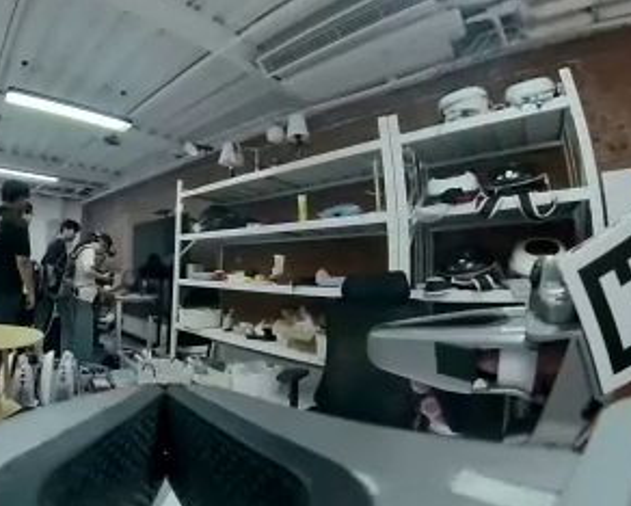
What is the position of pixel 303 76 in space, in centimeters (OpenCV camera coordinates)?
(-1.4, -133.0, 238.0)

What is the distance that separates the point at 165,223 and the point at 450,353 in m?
3.819

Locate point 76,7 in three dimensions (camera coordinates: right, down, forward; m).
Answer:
(-1.447, -1.727, 1.447)

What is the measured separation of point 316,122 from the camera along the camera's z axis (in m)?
2.937

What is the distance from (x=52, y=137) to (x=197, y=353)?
3.495 metres

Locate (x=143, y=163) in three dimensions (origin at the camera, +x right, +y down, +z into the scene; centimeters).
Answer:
(-260.0, -143.8, 449.3)

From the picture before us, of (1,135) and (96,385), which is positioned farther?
(1,135)

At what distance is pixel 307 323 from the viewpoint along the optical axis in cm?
223.4

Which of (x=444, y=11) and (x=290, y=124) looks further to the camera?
(x=290, y=124)

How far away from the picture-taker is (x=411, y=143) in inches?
76.93

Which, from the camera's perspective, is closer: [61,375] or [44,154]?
[61,375]

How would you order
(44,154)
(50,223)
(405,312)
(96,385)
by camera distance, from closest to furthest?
1. (405,312)
2. (96,385)
3. (44,154)
4. (50,223)

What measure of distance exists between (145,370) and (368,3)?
2.780 metres

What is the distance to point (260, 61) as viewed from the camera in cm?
223.5

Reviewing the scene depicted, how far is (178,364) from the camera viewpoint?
2.217m

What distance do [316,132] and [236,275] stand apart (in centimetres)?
146.3

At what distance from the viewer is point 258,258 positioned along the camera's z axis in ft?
10.338

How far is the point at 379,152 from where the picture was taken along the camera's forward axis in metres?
2.048

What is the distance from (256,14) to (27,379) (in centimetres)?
309.5

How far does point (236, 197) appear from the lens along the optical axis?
312.9cm

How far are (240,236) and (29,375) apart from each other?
6.350 ft

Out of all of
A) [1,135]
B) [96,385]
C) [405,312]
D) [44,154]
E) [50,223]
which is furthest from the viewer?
[50,223]

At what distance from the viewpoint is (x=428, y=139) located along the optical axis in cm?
191.3
